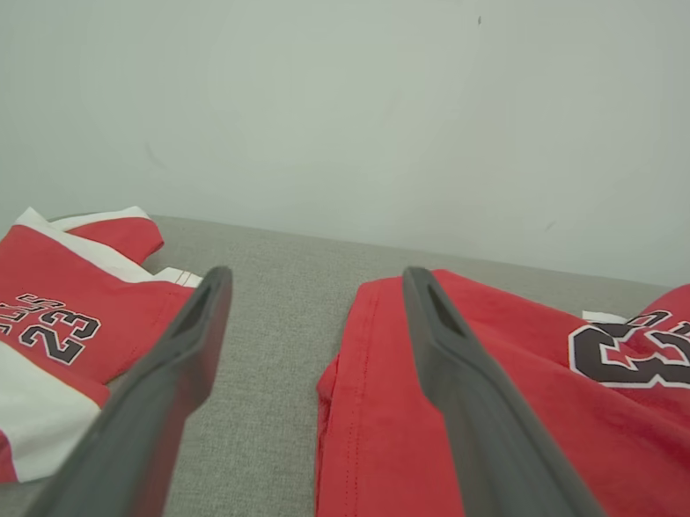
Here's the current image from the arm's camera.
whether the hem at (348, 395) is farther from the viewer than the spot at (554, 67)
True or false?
False

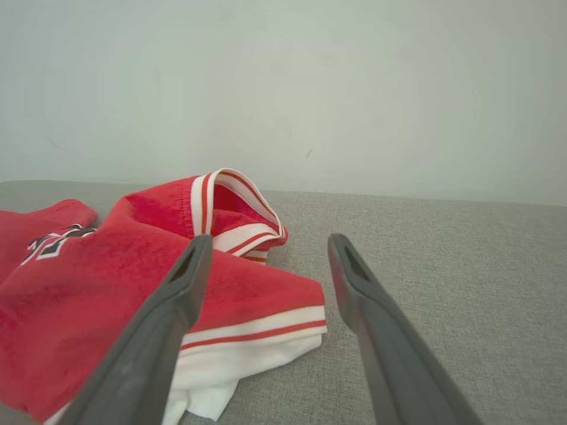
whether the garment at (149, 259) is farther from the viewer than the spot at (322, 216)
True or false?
False

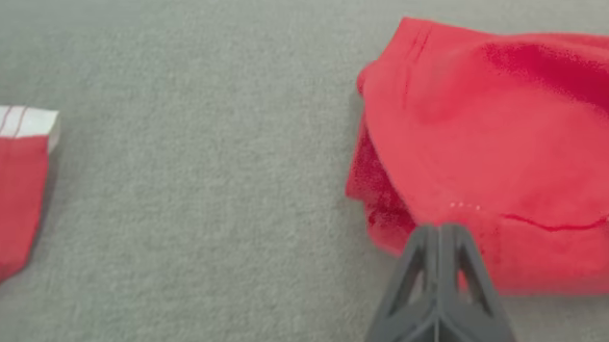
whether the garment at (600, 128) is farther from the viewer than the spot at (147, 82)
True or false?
False

